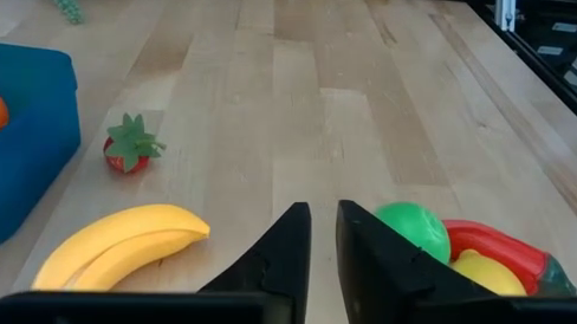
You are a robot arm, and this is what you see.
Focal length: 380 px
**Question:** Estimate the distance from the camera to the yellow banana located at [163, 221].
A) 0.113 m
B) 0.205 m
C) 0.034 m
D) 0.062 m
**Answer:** B

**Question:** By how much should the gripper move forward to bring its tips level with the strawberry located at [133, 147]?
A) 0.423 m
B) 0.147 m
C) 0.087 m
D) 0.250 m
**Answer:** B

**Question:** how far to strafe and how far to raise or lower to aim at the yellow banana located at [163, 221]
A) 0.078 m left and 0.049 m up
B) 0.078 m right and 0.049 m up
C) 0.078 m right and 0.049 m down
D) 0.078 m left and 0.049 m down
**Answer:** D

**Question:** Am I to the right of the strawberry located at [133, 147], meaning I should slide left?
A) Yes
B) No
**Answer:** A

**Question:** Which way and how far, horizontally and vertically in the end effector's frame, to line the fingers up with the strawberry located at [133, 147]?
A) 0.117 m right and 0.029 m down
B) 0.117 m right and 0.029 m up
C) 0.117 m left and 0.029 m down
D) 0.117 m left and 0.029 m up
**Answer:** C

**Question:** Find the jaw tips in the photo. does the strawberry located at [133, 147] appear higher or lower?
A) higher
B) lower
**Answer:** A

